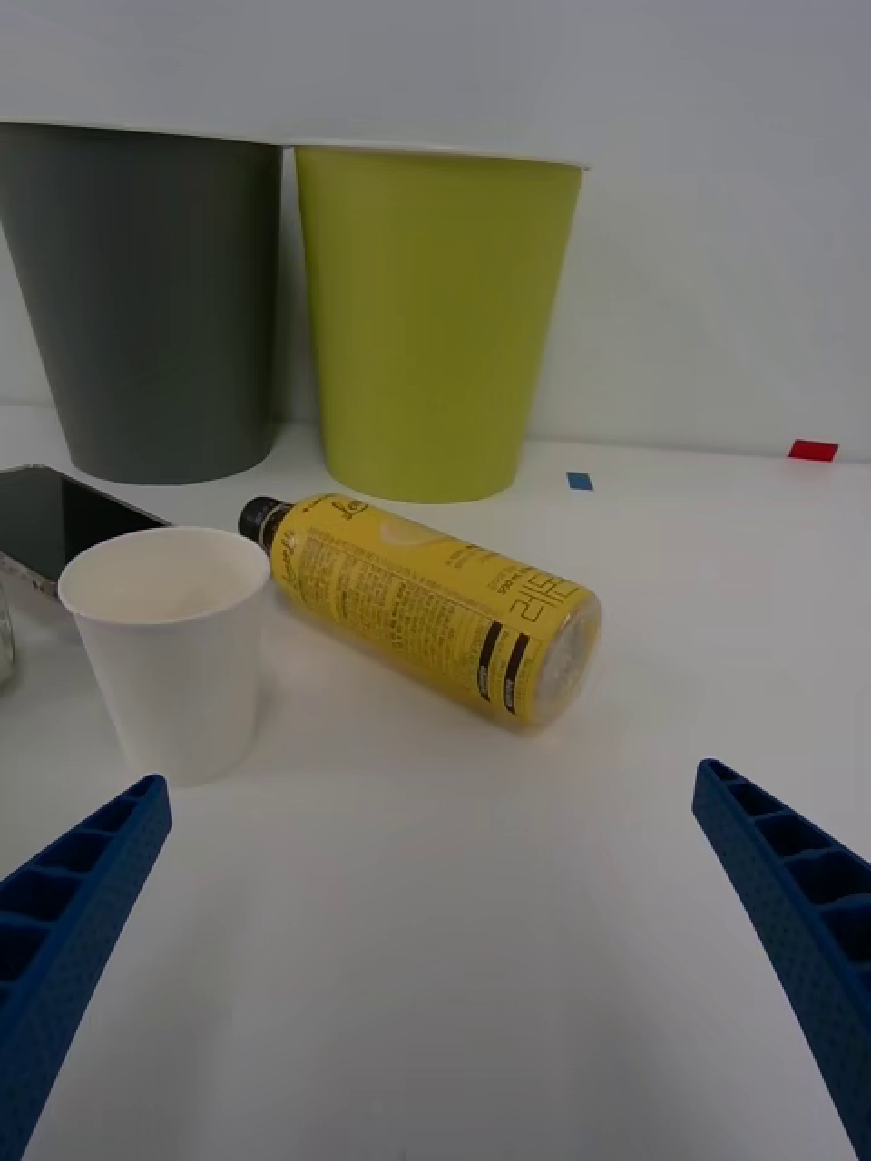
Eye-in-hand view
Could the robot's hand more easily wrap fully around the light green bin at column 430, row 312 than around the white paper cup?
No.
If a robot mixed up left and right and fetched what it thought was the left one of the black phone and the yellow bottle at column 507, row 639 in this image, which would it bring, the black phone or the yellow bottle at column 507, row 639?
The yellow bottle.
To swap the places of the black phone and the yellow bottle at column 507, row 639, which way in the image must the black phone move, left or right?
Right.
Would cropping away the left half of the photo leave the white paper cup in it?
No.
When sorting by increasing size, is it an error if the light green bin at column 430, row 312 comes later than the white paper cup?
No.
